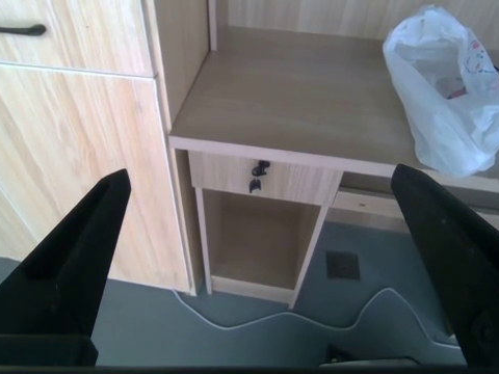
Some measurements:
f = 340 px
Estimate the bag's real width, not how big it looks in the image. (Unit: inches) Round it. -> around 7 inches
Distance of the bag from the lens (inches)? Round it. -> around 25 inches
